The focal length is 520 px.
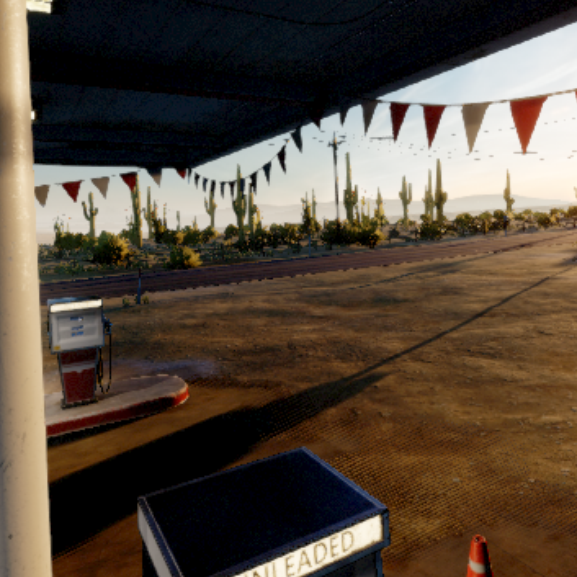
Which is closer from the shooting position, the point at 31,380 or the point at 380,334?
the point at 31,380

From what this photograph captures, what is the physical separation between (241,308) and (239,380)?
229 inches

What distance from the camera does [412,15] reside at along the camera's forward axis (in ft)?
12.2

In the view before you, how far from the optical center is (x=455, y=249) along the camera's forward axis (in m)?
29.7

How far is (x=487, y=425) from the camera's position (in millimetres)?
6760

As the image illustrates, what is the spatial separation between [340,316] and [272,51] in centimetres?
1008

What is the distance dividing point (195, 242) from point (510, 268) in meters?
35.4

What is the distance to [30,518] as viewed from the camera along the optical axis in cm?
145

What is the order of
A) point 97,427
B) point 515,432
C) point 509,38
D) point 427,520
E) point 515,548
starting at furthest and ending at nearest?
point 97,427 → point 515,432 → point 427,520 → point 515,548 → point 509,38

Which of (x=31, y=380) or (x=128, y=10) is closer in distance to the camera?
(x=31, y=380)

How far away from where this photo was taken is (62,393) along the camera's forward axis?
861 centimetres

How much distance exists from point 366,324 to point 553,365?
5088mm

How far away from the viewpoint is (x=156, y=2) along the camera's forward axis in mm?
3627

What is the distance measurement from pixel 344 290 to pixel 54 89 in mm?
12519

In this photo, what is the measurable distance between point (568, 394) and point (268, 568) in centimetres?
712

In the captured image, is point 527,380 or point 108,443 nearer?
point 108,443

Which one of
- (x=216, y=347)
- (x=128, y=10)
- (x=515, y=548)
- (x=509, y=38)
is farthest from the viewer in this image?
(x=216, y=347)

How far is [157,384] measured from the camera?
30.3 feet

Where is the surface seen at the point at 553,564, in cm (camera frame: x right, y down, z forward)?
(208, 212, 407)

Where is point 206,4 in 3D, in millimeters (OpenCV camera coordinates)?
(-562, -2020, 3612)

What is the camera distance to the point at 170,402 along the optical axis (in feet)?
28.3

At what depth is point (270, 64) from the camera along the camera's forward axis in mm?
5026

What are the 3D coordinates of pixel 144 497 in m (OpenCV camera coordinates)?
(-0.50, 0.75, 2.15)
